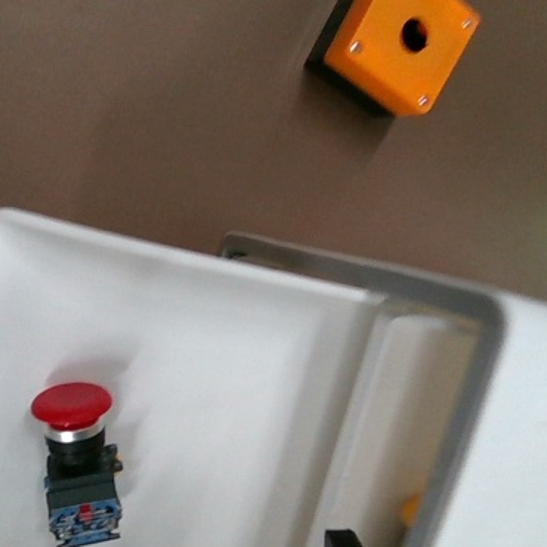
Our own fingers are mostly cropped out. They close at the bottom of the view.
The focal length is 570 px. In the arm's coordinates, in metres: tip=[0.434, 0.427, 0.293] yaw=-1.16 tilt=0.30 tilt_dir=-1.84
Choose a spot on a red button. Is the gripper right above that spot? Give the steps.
Red button: pixel (70, 405)
Going straight down, the gripper lands at: (106, 373)
Gap right in the image ≈ -0.019 m
Gap up in the image ≈ -0.006 m
Image right, in the arm's axes = (cos(yaw), sin(yaw)) = (cos(-1.16), sin(-1.16)) = (0.399, -0.917)
Image up, in the arm's axes = (-sin(yaw), cos(yaw)) = (0.917, 0.399)
Move = gap right * image right + gap up * image up = -0.019 * (0.399, -0.917) + (-0.006) * (0.917, 0.399) = (-0.013, 0.015) m
Target = tip + move = (0.434, 0.427) + (-0.013, 0.015) = (0.421, 0.442) m
Length of the move = sqrt((-0.013)^2 + 0.015^2) = 0.01985 m
Lined up (within 0.02 m)? 0.01985 < 0.02, so yes
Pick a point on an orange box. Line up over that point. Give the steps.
Orange box: pixel (402, 36)
Going straight down, the gripper lands at: (106, 373)
Gap right in the image ≈ 0.220 m
Gap up in the image ≈ 0.181 m
Image right, in the arm's axes = (cos(yaw), sin(yaw)) = (cos(-1.16), sin(-1.16)) = (0.399, -0.917)
Image up, in the arm's axes = (-sin(yaw), cos(yaw)) = (0.917, 0.399)
Move = gap right * image right + gap up * image up = 0.220 * (0.399, -0.917) + 0.181 * (0.917, 0.399) = (0.254, -0.130) m
Target = tip + move = (0.434, 0.427) + (0.254, -0.130) = (0.688, 0.297) m
Length of the move = sqrt(0.254^2 + (-0.130)^2) = 0.285 m
Lined up before the move (within 0.02 m)? 0.285 >= 0.02, so no
